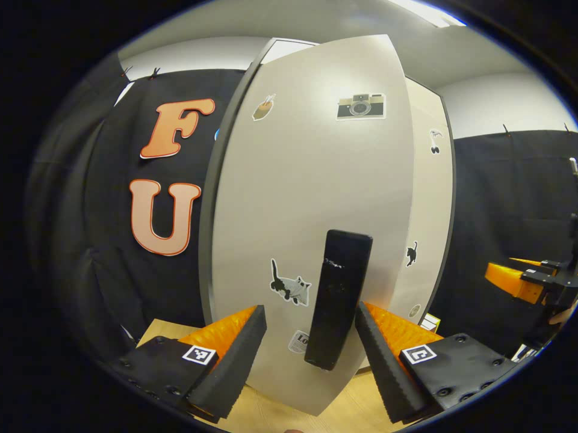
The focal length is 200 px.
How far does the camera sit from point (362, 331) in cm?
10.6

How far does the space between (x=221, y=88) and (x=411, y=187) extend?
2.880 feet

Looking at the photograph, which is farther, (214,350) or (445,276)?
(445,276)

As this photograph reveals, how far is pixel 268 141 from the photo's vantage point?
209mm

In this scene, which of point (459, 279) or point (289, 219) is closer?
point (289, 219)

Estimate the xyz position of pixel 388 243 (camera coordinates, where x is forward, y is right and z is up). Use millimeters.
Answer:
(129, 74, -23)

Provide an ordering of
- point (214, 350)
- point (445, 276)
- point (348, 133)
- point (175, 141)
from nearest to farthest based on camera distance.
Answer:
point (214, 350), point (348, 133), point (175, 141), point (445, 276)

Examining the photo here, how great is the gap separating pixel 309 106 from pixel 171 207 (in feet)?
2.088

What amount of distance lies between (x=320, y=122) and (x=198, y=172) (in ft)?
1.935

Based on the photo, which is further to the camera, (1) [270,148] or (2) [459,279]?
(2) [459,279]

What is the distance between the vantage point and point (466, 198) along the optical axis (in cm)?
82.7

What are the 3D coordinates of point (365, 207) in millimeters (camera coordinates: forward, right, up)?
(141, 59, 8)

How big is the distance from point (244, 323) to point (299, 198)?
129 millimetres

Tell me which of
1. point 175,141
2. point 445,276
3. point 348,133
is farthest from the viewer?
point 445,276

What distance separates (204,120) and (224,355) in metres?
0.801

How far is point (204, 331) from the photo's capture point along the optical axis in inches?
3.64

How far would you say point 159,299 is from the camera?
63.7cm

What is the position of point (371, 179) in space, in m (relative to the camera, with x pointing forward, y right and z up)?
(0.139, 0.064, 0.034)

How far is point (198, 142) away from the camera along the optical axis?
618 millimetres

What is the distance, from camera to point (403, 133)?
12.3 cm

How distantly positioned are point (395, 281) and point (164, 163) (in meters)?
0.772

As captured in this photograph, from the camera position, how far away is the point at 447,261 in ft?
2.909

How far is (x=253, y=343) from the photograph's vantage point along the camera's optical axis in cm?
10.3
